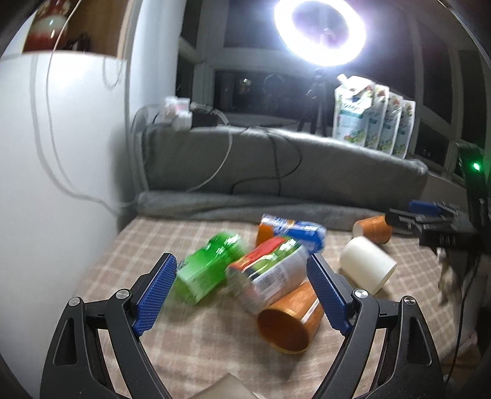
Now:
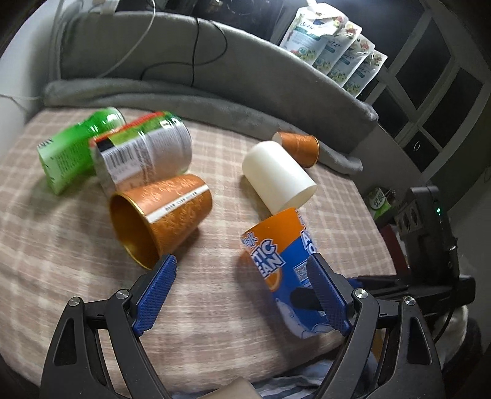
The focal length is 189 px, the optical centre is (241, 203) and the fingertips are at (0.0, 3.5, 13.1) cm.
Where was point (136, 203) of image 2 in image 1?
[290, 314]
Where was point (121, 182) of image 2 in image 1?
[269, 298]
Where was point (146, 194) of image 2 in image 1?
[294, 305]
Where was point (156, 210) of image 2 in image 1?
[305, 314]
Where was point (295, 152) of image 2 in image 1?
[374, 234]
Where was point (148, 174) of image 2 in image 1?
[285, 289]
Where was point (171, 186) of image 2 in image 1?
[306, 295]
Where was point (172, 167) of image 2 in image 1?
[299, 280]
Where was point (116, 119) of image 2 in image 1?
[238, 241]
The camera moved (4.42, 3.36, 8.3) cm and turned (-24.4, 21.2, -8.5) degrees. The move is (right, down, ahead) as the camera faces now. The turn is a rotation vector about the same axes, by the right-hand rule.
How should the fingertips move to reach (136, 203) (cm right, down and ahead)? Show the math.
Match in image 1: (290, 314)
Lens distortion: too large to triangulate
Depth by eye: about 11.3 cm
Right of the camera: about -7.1 cm
Down from the camera: about 0.0 cm
Offset = (right, down, depth) - fingertips = (-7.1, 0.0, 11.3) - (0.0, 3.5, 13.1) = (-7.1, -3.5, -1.8) cm
If I closed now, would that point be between the fingertips? no
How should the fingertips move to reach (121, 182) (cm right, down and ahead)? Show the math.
Match in image 1: (269, 298)
Lens distortion: too large to triangulate
Depth by eye: about 13.5 cm
Right of the camera: about -10.1 cm
Down from the camera: about -1.8 cm
Offset = (right, down, depth) - fingertips = (-10.1, -1.8, 13.5) - (0.0, 3.5, 13.1) = (-10.1, -5.3, 0.4) cm
If I closed now, would that point be between the fingertips? no
